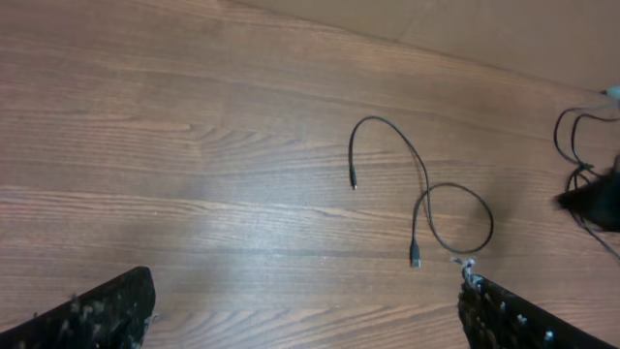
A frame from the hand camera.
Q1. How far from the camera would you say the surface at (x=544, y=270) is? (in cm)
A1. 67.4 centimetres

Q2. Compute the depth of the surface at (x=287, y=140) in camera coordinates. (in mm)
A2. 558 millimetres

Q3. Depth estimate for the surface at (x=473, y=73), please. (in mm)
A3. 749 millimetres

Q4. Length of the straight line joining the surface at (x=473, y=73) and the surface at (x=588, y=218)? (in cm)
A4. 42.9 centimetres

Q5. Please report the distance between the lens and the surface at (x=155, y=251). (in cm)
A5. 45.3 centimetres

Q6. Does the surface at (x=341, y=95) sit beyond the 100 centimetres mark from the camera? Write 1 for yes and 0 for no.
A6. 0

